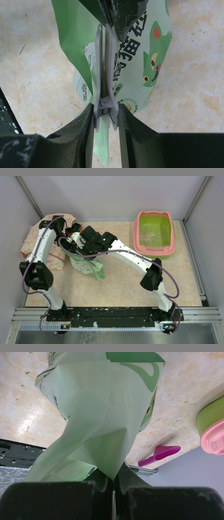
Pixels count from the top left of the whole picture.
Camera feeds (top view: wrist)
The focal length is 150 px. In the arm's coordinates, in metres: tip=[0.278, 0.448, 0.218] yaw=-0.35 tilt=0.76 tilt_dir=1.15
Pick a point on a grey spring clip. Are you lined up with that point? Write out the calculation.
Grey spring clip: pixel (109, 70)
Where the gripper would land if lowered vertically: (108, 105)
Error right in the picture ~ 0.001 m
Error up in the picture ~ 0.035 m
Picture right, in the arm's axes = (cos(yaw), sin(yaw)) = (cos(-0.35), sin(-0.35)) = (0.939, -0.343)
Picture up, in the arm's axes = (-sin(yaw), cos(yaw)) = (0.343, 0.939)
Move = error right * picture right + error up * picture up = 0.001 * (0.939, -0.343) + 0.035 * (0.343, 0.939) = (0.013, 0.033) m
Target = tip + move = (0.278, 0.448) + (0.013, 0.033) = (0.291, 0.481) m
Length of the move = sqrt(0.013**2 + 0.033**2) = 0.035 m
Lined up (within 0.02 m)? 0.035 >= 0.02, so no
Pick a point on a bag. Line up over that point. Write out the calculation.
Bag: pixel (139, 59)
Where the gripper would land if lowered vertically: (108, 105)
Error right in the picture ~ 0.043 m
Error up in the picture ~ 0.048 m
Picture right, in the arm's axes = (cos(yaw), sin(yaw)) = (cos(-0.35), sin(-0.35)) = (0.939, -0.343)
Picture up, in the arm's axes = (-sin(yaw), cos(yaw)) = (0.343, 0.939)
Move = error right * picture right + error up * picture up = 0.043 * (0.939, -0.343) + 0.048 * (0.343, 0.939) = (0.057, 0.030) m
Target = tip + move = (0.278, 0.448) + (0.057, 0.030) = (0.335, 0.478) m
Length of the move = sqrt(0.057**2 + 0.030**2) = 0.064 m
Lined up before moving (within 0.02 m)? 0.064 >= 0.02, so no
